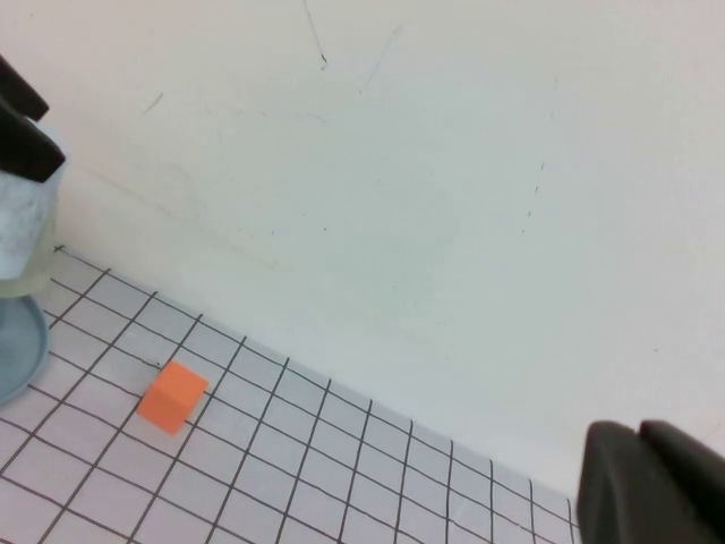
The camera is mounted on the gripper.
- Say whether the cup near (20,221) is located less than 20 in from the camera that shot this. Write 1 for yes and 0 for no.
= 1
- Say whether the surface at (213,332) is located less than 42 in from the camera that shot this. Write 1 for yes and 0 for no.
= 1
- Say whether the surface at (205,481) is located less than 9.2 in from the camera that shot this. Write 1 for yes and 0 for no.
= 0
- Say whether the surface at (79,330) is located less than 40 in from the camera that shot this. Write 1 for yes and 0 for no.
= 1
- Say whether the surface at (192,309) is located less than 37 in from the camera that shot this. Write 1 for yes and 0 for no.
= 1
